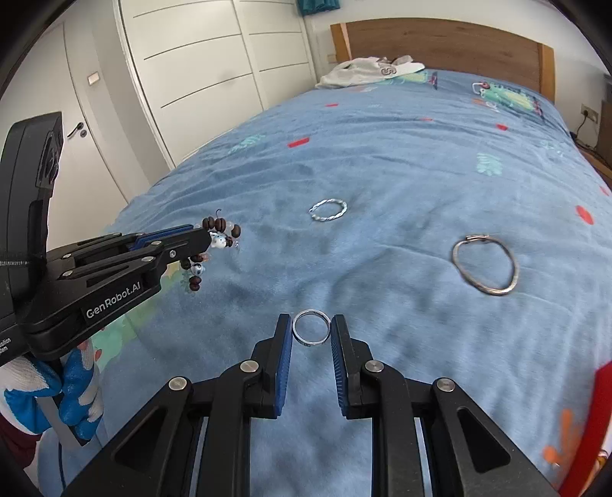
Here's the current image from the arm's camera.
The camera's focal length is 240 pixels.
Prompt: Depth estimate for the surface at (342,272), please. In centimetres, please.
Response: 19.9 centimetres.

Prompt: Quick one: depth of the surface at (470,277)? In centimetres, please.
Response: 16.6 centimetres.

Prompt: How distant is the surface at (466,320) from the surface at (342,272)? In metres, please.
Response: 0.110 metres.

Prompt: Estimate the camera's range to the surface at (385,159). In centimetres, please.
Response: 31.2 centimetres.

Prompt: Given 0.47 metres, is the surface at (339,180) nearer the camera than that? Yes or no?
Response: Yes.

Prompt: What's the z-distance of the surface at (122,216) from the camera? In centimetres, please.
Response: 51.5 centimetres.

